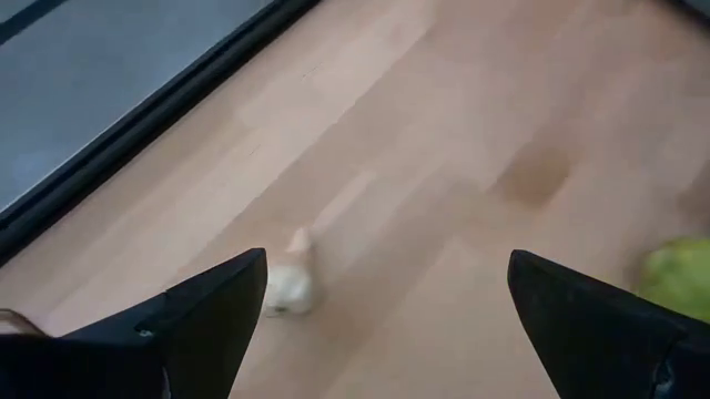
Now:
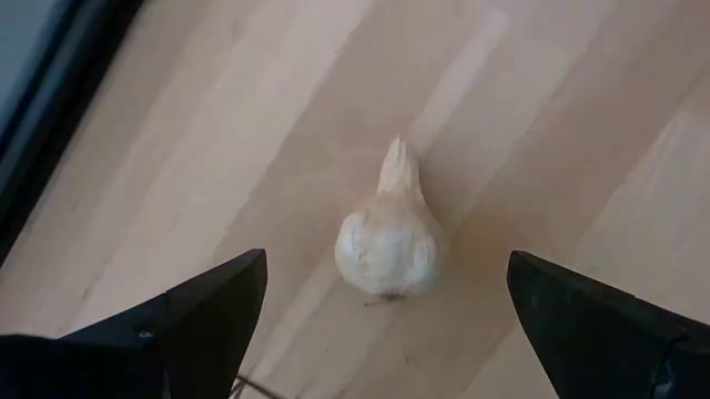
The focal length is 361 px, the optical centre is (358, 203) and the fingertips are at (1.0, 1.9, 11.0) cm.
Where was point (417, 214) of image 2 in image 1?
[305, 265]
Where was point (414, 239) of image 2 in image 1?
[300, 278]
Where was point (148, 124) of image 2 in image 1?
[149, 195]
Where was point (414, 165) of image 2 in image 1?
[310, 243]
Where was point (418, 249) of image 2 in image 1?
[302, 283]
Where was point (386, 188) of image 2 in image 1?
[292, 252]
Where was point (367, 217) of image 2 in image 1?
[278, 261]
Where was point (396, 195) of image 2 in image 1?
[296, 255]
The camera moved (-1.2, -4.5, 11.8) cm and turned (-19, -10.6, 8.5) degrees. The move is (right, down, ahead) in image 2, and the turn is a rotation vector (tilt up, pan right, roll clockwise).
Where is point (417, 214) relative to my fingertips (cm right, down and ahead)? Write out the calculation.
Match in image 1: (305, 265)
Lens distortion: small
With the camera's turn undone = (305, 265) rotated by (19, 10.6, -8.5) degrees = (373, 146)
Parallax in y = 146 - 214 = -68 px
Pixels from centre = 146 - 203 = -57 px
Depth = (focal length · move down - pixels from centre · move ahead) / parallax = (361 · (-4.5) - (-57) · 11.8) / (-68) = (-1624.5 - (-672.6)) / (-68) = -951.9 / (-68) = 14.0 cm
Right of the camera = (x - centre x) · depth / focal length = (417 - 358) · 14.0 / 361 = 2.3 cm
Down from the camera = (y - centre y) · depth / focal length = (214 - 203) · 14.0 / 361 = 0.4 cm
Offset = (right, down, depth) - fingertips = (2.3, 0.4, 14.0) - (1.0, 1.9, 11.0) = (1.3, -1.5, 3.0) cm
Is that point where the fingertips would close? no
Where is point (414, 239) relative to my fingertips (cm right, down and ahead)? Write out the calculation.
Match in image 1: (300, 278)
Lens distortion: small
With the camera's turn undone = (300, 278) rotated by (19, 10.6, -8.5) degrees = (371, 160)
Parallax in y = 160 - 239 = -79 px
Pixels from centre = 160 - 203 = -43 px
Depth = (focal length · move down - pixels from centre · move ahead) / parallax = (361 · (-4.5) - (-43) · 11.8) / (-79) = (-1624.5 - (-507.4)) / (-79) = -1117.1 / (-79) = 14.1 cm
Right of the camera = (x - centre x) · depth / focal length = (414 - 358) · 14.1 / 361 = 2.2 cm
Down from the camera = (y - centre y) · depth / focal length = (239 - 203) · 14.1 / 361 = 1.4 cm
Offset = (right, down, depth) - fingertips = (2.2, 1.4, 14.1) - (1.0, 1.9, 11.0) = (1.2, -0.5, 3.1) cm
Is that point where the fingertips would close? no
